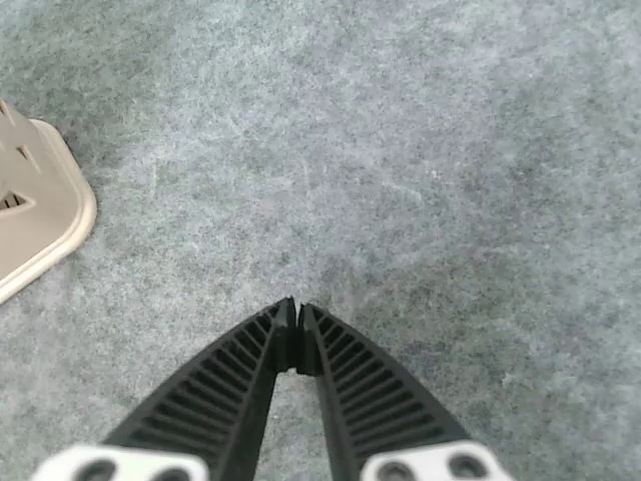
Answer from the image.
Q1. nearer the camera? the spot at pixel (388, 66) or the spot at pixel (598, 356)
A1. The spot at pixel (598, 356).

Q2. Quick check: how far is the spot at pixel (122, 117) from the spot at pixel (388, 66)?
A2. About 11 cm.

Q3. Estimate the distance between the camera and the spot at pixel (47, 175).
A3. About 16 cm.

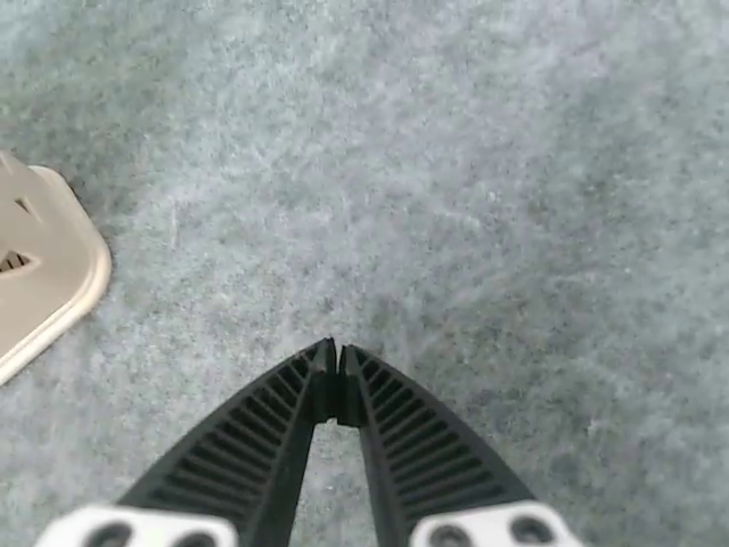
Q4. nearer the camera? the spot at pixel (92, 454) or the spot at pixel (595, 455)
A4. The spot at pixel (595, 455).

Q5. Quick check: how far is the spot at pixel (658, 268) from the spot at pixel (595, 455)?
A5. About 5 cm.

Q6. Estimate the distance between the camera and the spot at pixel (658, 268).
A6. About 14 cm.

